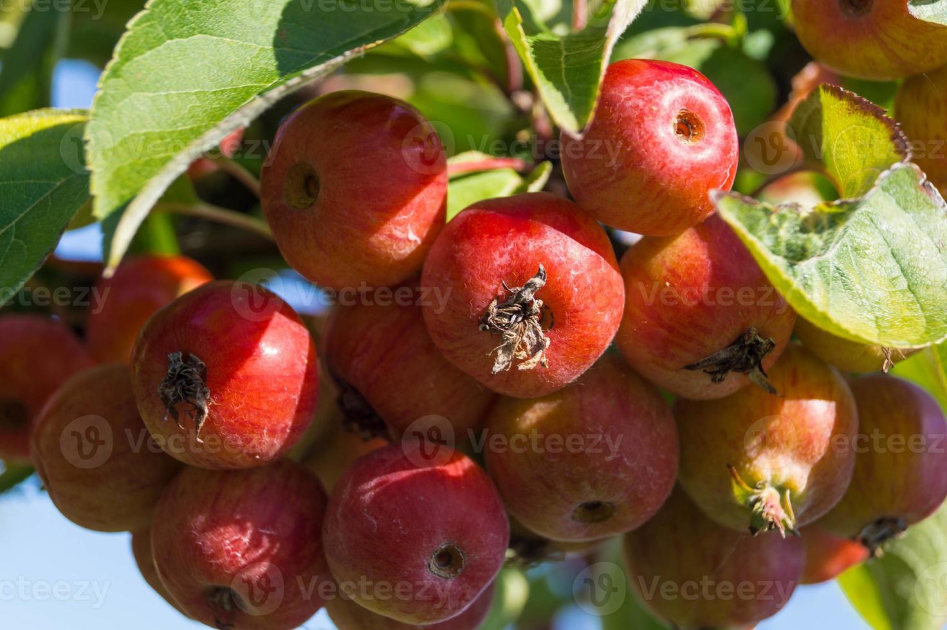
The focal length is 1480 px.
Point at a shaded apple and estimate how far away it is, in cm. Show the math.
Position in the image: (100, 452)
Endpoints: (76, 375), (123, 530)
Apparent span = √((123 − 76)² + (530 − 375)²) = 162 px
True span ≈ 3.2 cm
Distance = focal length × true span / apparent span = 1480 × 3.2 / 162 = 29.2 cm
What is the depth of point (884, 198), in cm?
25.1
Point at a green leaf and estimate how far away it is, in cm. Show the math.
Position in the image: (846, 138)
Endpoints: (799, 103), (888, 168)
Apparent span = √((888 − 799)² + (168 − 103)²) = 110 px
True span ≈ 2.0 cm
Distance = focal length × true span / apparent span = 1480 × 2.0 / 110 = 26.9 cm
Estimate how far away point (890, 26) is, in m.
0.279
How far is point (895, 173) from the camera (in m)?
0.248
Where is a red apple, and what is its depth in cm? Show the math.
Position in the image: (523, 293)
Endpoints: (513, 197), (531, 397)
Apparent span = √((531 − 513)² + (397 − 197)²) = 201 px
True span ≈ 3.5 cm
Distance = focal length × true span / apparent span = 1480 × 3.5 / 201 = 25.8 cm
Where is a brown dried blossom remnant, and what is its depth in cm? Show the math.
Position in the image: (518, 325)
Endpoints: (517, 368), (540, 264)
Apparent span = √((540 − 517)² + (368 − 264)²) = 107 px
True span ≈ 1.8 cm
Distance = focal length × true span / apparent span = 1480 × 1.8 / 107 = 24.9 cm
